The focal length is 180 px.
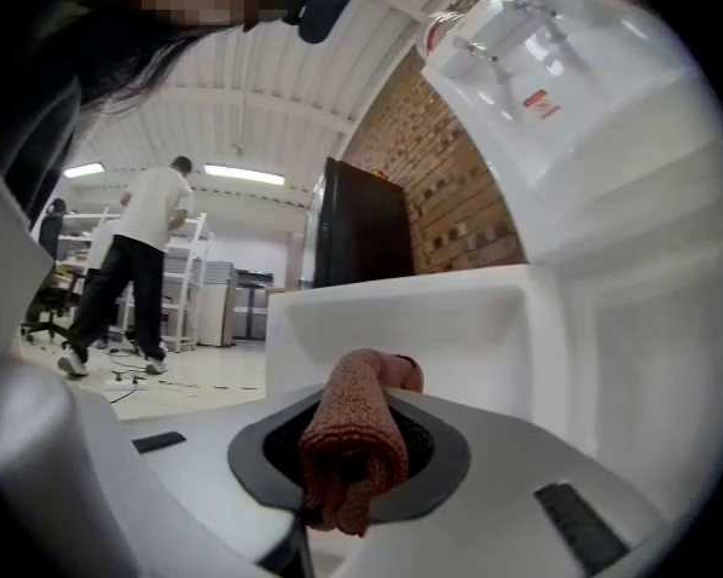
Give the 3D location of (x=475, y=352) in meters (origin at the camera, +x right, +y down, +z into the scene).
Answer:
(0.106, 0.059, 0.150)

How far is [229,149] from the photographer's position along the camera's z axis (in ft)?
6.58

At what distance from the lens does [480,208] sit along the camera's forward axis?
513 mm

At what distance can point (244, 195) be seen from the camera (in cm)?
321.5

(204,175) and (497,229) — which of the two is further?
(204,175)

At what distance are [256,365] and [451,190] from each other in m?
2.08

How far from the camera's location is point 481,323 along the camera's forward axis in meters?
0.15

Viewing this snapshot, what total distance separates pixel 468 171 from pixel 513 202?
606mm

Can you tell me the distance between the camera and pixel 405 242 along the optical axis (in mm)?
776

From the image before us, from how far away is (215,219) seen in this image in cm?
316.3

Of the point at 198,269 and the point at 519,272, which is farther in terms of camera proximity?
the point at 198,269

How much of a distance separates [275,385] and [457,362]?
20.1 centimetres

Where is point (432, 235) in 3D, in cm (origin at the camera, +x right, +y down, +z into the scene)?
(28.5, -21.6, 69.6)

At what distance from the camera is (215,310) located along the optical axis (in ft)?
9.23

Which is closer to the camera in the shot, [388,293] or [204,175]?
[388,293]

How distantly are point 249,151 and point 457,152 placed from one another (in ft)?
10.03

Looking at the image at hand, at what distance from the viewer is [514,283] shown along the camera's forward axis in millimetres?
124
